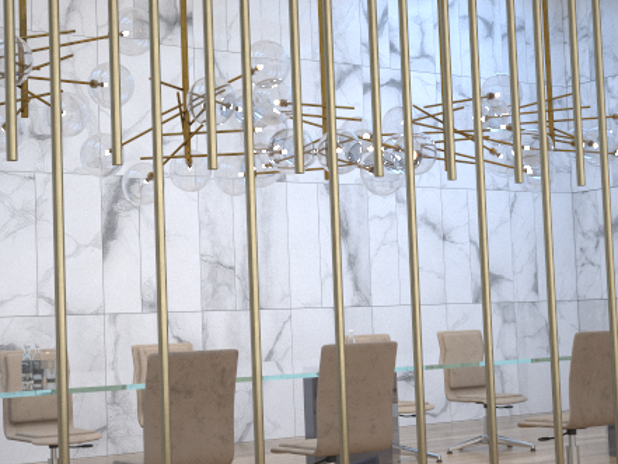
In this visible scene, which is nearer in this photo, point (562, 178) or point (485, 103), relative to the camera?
point (485, 103)

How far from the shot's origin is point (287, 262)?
12.2 m

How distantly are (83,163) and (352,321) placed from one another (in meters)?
5.33

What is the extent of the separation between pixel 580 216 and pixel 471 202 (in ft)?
5.19

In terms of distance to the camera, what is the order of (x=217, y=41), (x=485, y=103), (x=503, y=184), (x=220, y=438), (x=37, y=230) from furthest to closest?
(x=503, y=184)
(x=217, y=41)
(x=37, y=230)
(x=485, y=103)
(x=220, y=438)

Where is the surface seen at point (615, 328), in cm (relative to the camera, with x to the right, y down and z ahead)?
(87, 27, 354)

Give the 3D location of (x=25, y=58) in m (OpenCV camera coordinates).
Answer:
(-1.46, -0.90, 6.38)

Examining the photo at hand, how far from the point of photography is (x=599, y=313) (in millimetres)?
14186

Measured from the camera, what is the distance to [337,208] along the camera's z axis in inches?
119

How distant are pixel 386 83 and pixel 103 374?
6.38m

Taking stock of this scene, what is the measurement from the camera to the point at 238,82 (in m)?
12.1

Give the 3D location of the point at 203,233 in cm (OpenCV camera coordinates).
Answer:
(-99, 1, 1170)

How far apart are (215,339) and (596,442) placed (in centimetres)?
358

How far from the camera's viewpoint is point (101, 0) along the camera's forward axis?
37.0 ft

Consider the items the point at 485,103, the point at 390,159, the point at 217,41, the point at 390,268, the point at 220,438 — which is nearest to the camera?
the point at 220,438

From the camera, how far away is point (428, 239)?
13.3 metres

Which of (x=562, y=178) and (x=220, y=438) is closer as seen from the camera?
(x=220, y=438)

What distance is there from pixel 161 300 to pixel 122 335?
8.56 m

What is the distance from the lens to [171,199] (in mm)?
11535

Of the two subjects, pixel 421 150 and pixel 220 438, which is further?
pixel 421 150

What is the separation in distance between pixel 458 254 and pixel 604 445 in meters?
3.55

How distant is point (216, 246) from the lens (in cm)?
1177

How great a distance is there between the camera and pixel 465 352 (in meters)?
9.55
